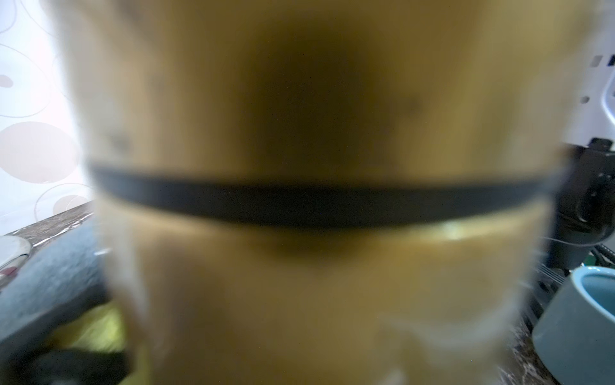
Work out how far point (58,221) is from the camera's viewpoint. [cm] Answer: ~34.5 cm
